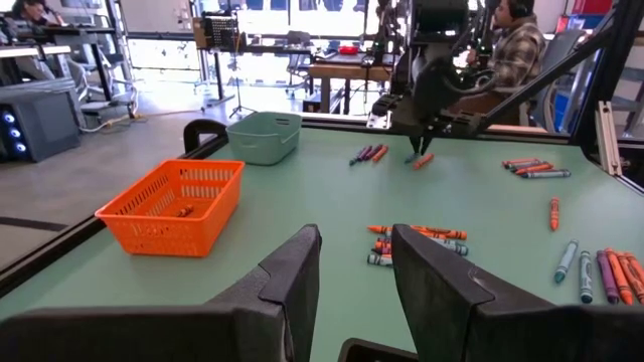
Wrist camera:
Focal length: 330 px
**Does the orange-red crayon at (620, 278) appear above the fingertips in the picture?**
No.

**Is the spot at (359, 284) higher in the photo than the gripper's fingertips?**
No.

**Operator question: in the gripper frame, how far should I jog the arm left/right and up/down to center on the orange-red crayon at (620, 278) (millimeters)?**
288 mm right, then 145 mm down.

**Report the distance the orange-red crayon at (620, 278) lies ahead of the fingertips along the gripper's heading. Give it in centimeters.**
18 cm.

